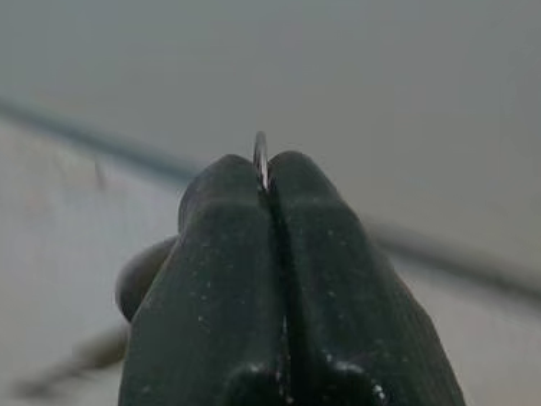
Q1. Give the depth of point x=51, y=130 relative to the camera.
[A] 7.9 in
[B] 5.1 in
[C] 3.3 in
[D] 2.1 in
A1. [A]

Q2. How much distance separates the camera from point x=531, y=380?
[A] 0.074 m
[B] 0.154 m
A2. [B]

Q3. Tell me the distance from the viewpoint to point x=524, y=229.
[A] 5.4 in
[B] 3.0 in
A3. [A]

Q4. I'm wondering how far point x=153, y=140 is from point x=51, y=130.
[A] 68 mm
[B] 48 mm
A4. [B]

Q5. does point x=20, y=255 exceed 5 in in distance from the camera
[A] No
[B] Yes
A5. [B]

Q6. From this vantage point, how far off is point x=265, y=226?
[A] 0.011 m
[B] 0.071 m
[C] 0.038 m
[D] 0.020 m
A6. [B]

